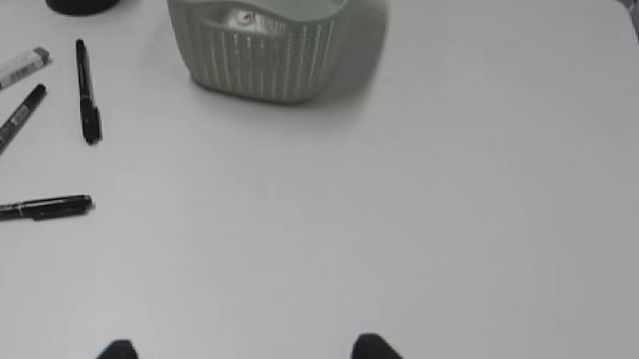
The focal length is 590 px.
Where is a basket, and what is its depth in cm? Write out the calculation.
Position in the image: (255, 45)
Endpoints: (180, 47), (342, 47)
Span in pixels = 342 − 180 = 162 px
Physical span ≈ 13.2 cm
Distance from the camera = focal length × physical span ÷ span in pixels = 590 × 13.2 ÷ 162 = 48.1 cm
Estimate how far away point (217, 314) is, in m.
0.383
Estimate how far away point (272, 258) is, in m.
0.409
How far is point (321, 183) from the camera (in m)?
0.453
